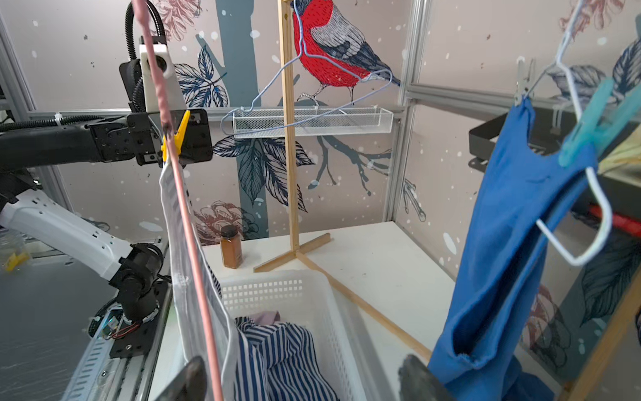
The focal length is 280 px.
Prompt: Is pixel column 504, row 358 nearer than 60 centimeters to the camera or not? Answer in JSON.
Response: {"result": true}

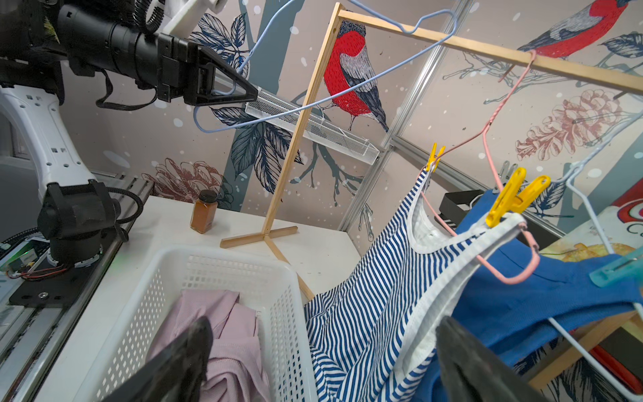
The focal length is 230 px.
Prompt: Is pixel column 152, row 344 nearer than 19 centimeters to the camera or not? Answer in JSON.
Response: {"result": false}

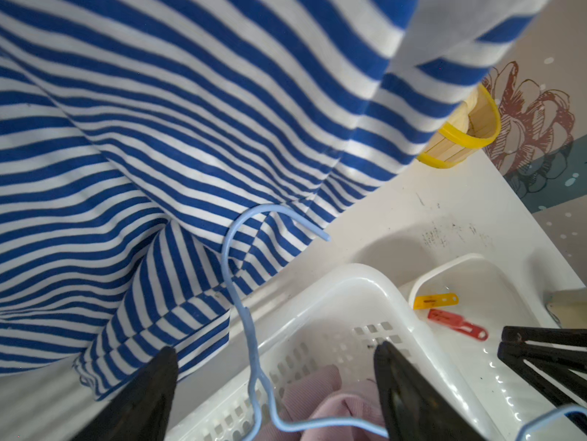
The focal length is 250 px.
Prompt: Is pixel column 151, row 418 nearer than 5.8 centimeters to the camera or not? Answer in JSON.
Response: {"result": false}

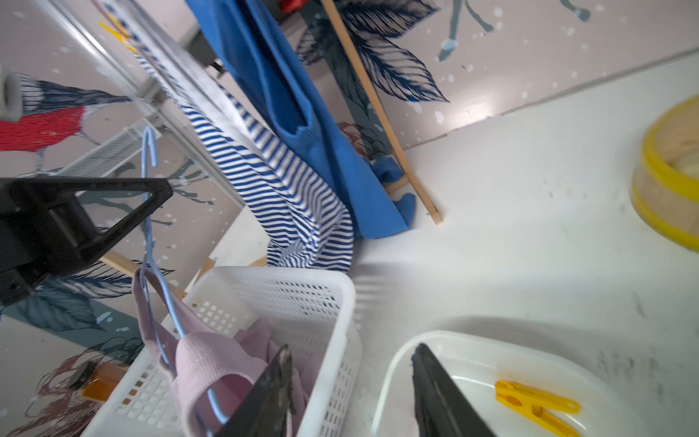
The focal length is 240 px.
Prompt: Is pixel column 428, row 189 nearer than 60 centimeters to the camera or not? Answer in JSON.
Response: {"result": true}

